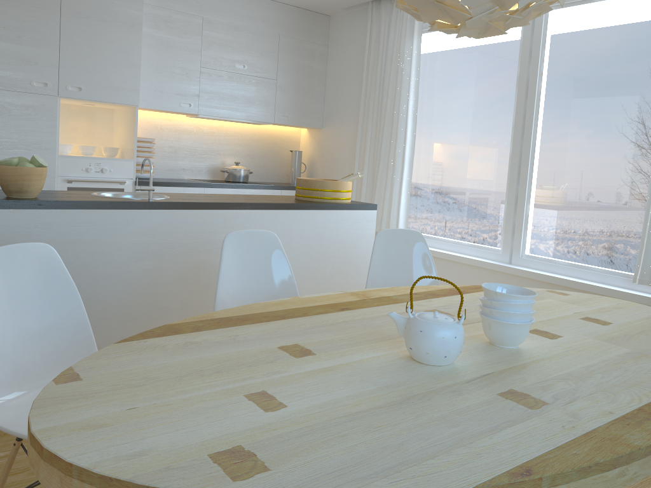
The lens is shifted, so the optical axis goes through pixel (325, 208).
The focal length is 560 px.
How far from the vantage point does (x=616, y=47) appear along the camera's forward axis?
3.60 meters

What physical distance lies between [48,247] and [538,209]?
130 inches

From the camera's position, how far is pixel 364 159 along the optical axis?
17.1 ft

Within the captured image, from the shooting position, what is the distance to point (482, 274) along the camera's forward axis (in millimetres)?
4295

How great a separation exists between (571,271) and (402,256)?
5.40ft

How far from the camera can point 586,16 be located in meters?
3.76

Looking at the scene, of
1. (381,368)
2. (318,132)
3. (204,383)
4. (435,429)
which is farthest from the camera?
(318,132)

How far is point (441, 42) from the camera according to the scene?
15.6 feet

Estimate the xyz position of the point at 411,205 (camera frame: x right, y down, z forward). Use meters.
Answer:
(0.76, -0.03, 5.01)

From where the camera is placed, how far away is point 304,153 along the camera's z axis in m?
6.12

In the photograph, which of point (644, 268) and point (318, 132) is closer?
point (644, 268)

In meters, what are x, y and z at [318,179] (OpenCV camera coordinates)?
(-0.05, -0.20, 3.95)

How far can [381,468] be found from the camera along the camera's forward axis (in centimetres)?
89

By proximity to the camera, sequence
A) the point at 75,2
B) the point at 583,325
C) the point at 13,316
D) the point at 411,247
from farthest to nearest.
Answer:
the point at 75,2 → the point at 411,247 → the point at 583,325 → the point at 13,316

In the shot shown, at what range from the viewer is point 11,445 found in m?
2.23

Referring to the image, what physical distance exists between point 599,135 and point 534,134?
463mm

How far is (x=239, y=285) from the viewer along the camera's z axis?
2.29 meters

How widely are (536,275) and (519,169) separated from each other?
793 millimetres

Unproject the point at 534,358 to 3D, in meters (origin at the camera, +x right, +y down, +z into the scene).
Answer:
(0.55, 0.39, 1.48)

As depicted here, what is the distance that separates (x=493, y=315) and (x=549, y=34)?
308 centimetres

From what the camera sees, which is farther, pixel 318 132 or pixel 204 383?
pixel 318 132

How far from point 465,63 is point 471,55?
8cm

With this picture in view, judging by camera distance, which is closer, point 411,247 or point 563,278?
point 411,247
